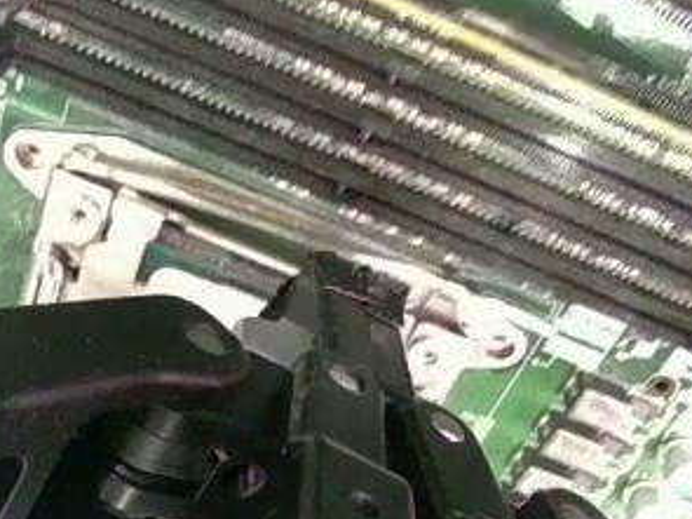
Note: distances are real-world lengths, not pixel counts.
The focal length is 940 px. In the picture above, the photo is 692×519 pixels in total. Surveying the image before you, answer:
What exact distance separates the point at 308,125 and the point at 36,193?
5.3 cm

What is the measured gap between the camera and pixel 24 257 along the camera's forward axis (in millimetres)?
178

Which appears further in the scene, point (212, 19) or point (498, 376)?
point (498, 376)

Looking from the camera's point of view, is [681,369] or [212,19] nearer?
[212,19]

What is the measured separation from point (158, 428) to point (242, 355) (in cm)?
1.5

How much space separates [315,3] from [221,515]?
3.30 inches

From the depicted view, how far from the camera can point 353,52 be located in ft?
0.51

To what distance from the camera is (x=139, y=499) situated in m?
0.10

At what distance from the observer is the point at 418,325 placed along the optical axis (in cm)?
17.4

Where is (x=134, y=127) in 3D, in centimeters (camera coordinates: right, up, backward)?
(-3.7, 2.3, -16.5)

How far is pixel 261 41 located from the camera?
0.15 meters

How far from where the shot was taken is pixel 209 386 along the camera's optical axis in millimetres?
103

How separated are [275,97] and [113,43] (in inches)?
1.11

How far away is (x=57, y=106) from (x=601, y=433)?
118mm

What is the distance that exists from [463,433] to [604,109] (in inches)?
2.40

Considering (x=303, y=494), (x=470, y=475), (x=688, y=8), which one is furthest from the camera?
(x=688, y=8)

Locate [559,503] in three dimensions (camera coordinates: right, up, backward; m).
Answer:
(0.027, -0.031, -0.119)

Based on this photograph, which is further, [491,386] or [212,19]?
[491,386]

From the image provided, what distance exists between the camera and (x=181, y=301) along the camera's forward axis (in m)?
0.11

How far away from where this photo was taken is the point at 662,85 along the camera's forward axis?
0.15 meters

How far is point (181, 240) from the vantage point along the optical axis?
0.558ft

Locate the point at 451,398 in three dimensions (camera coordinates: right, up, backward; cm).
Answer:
(2.1, -2.8, -18.6)

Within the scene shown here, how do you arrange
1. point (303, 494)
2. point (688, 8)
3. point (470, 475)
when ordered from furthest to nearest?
point (688, 8) > point (470, 475) > point (303, 494)
